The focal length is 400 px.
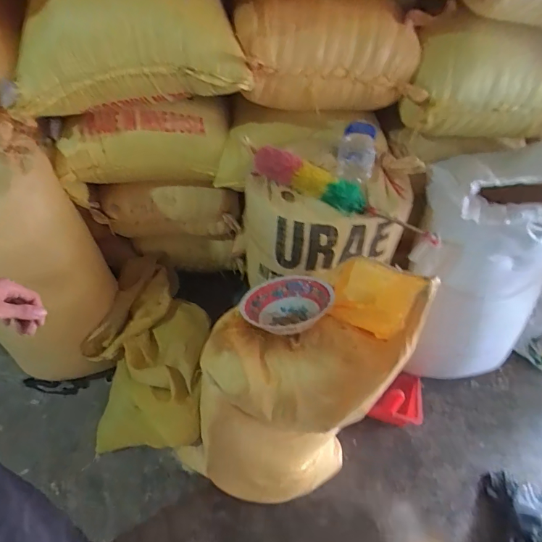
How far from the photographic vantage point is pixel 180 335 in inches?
49.60

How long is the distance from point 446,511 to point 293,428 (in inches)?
28.08

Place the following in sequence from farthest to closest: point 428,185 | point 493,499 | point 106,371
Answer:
point 106,371
point 493,499
point 428,185

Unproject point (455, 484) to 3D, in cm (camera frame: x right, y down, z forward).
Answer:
(57.6, 66.7, 125.5)

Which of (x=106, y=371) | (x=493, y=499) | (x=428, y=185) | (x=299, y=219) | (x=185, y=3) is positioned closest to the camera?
(x=185, y=3)

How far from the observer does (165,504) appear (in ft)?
3.92

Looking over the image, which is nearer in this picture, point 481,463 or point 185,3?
point 185,3

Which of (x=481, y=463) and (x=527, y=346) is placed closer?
(x=481, y=463)

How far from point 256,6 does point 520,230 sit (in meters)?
0.75

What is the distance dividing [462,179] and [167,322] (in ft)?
3.11

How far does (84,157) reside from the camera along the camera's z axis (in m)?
1.07

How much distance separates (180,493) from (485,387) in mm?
1104

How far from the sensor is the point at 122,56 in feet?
2.65

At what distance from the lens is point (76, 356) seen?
50.16 inches

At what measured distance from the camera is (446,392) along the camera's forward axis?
1453 mm

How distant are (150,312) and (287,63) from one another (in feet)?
2.75

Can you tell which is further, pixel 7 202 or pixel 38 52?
pixel 7 202

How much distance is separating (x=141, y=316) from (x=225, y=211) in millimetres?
430

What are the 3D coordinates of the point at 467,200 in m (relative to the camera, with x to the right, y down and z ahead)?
(0.416, -0.150, 0.850)

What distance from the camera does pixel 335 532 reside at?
1.20 metres

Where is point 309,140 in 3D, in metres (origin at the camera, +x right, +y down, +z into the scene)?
(0.101, -0.342, 1.049)

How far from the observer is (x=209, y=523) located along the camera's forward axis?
117.0cm

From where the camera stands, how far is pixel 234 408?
920 mm
